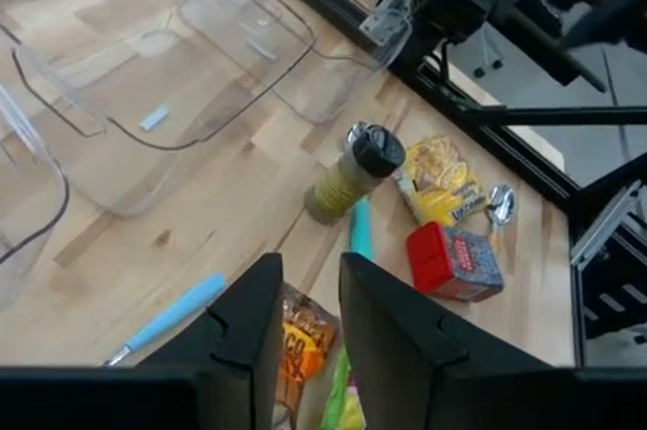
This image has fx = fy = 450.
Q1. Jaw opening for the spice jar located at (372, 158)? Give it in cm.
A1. 4.0 cm

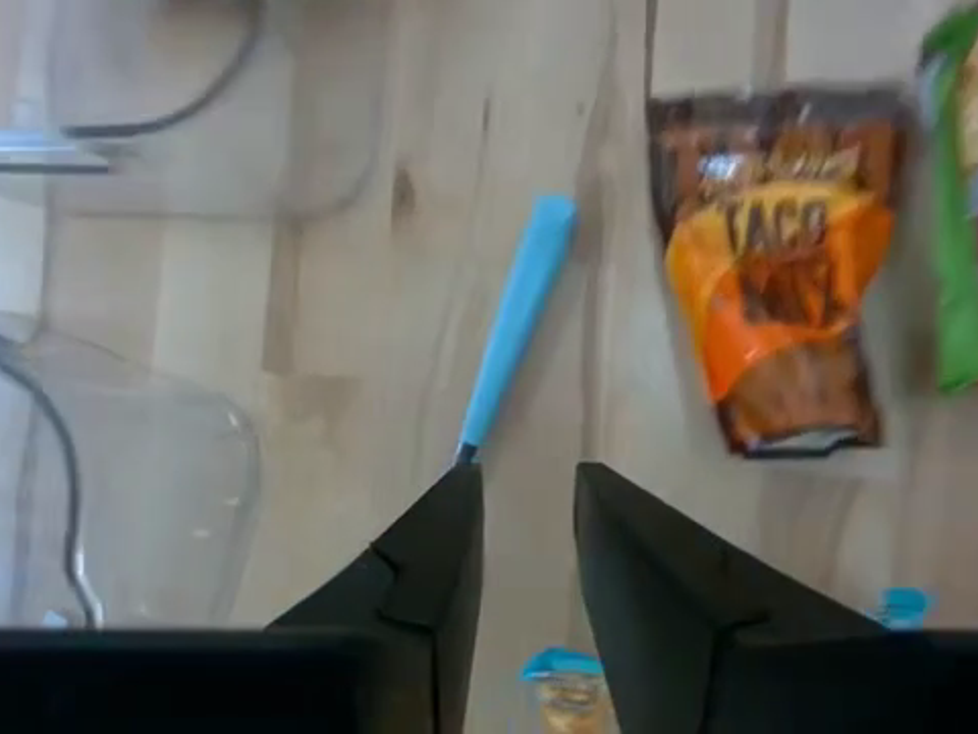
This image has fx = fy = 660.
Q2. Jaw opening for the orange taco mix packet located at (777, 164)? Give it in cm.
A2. 6.3 cm

